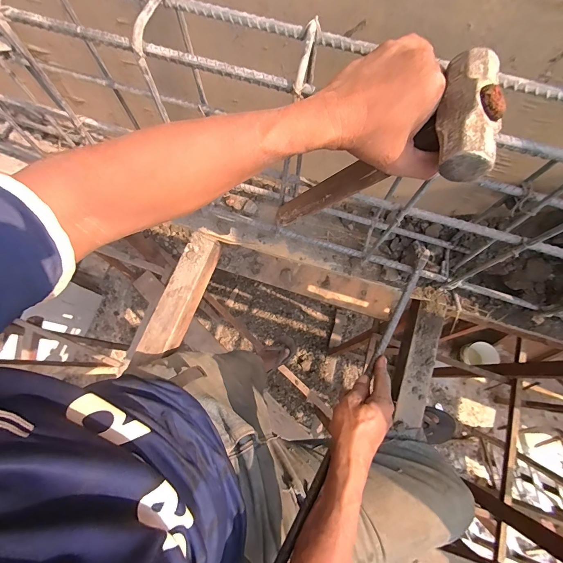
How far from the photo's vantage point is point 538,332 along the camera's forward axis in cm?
60.6

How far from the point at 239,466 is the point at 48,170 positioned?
0.422 m

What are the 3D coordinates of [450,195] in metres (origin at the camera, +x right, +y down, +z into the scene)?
(0.291, -0.148, 0.562)

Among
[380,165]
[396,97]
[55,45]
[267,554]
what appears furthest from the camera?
[55,45]

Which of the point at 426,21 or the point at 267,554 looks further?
the point at 267,554

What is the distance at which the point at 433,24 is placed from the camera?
0.345 metres

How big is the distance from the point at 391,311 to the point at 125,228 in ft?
4.995

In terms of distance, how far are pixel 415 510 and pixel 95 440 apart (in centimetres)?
43.1

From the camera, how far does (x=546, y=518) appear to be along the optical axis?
1.569 metres

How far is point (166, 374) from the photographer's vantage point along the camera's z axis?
506 millimetres

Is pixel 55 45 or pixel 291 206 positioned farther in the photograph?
pixel 55 45

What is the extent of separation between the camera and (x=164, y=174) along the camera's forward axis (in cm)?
26.7

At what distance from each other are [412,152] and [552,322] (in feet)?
1.747

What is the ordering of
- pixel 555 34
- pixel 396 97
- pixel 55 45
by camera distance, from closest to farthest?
pixel 396 97
pixel 555 34
pixel 55 45

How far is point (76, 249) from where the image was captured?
0.274 m

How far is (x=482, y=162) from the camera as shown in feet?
0.787

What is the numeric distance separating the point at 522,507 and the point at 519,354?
0.838 metres

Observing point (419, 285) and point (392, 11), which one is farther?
point (419, 285)

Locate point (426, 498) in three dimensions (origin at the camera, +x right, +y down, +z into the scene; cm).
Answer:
(21.0, 31.2, 46.9)

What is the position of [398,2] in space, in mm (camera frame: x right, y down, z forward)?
(121, -290, 337)

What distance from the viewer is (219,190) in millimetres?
298

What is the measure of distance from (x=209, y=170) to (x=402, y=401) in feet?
1.705

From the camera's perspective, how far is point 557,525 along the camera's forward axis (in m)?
1.546
